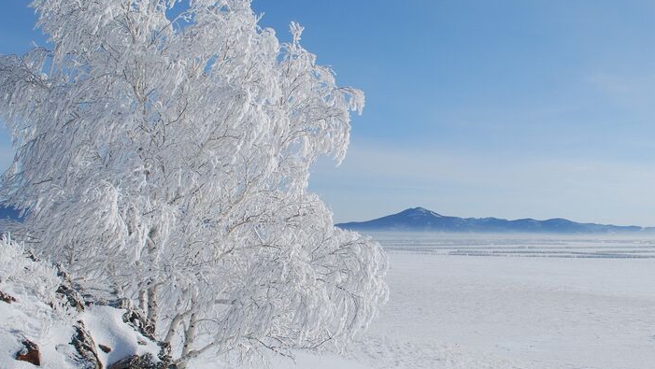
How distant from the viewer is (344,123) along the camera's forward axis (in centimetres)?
931

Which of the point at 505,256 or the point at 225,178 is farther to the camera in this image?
the point at 505,256

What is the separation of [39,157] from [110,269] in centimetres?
171

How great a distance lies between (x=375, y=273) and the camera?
8.79 meters

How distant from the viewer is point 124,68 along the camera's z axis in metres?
8.31

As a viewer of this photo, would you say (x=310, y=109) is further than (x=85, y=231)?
Yes

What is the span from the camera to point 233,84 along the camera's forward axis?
8.20 meters

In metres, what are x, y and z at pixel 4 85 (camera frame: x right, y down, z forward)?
(-4.36, -1.35, 8.34)

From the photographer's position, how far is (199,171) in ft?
26.7

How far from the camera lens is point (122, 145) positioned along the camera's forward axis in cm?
794

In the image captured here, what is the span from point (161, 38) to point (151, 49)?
1.24 feet

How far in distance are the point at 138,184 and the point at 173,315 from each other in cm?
264

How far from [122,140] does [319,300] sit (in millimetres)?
3345

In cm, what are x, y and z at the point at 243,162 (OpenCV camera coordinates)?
(-115, -31, 820)

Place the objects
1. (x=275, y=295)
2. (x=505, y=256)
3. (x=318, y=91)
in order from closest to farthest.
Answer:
1. (x=275, y=295)
2. (x=318, y=91)
3. (x=505, y=256)

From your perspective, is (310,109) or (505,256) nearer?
(310,109)

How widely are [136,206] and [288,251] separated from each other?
2.02 meters

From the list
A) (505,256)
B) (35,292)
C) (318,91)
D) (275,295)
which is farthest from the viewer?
(505,256)

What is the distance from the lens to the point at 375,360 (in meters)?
18.8

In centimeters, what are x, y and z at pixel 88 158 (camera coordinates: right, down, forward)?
(-311, -35, 797)

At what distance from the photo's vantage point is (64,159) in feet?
25.3

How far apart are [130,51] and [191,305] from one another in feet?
12.4

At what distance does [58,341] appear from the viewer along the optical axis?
577 cm
